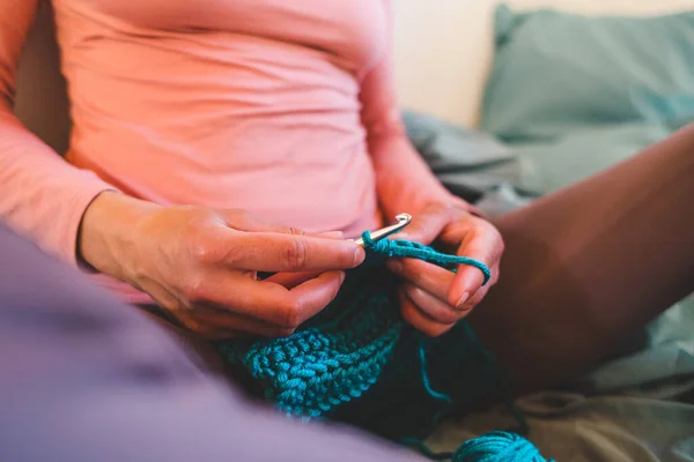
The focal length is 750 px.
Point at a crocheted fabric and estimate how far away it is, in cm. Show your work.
Position in the image: (382, 364)
Opposite edges: (218, 343), (521, 415)
Size in pixels = sqrt((521 - 218)**2 + (415 - 343)**2) = 311 px
Real size ~ 18.3 cm
Depth = focal length * real size / size in pixels = 750 * 18.3 / 311 = 44.1 cm
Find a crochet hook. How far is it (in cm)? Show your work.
Position in the image: (374, 236)
Opposite edges: (258, 278), (411, 220)
Size in pixels = sqrt((411 - 258)**2 + (278 - 220)**2) = 164 px
Real size ~ 9.4 cm
Depth = focal length * real size / size in pixels = 750 * 9.4 / 164 = 43.0 cm
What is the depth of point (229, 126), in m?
0.479
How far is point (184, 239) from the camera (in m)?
0.366
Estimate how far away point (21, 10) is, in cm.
45.9
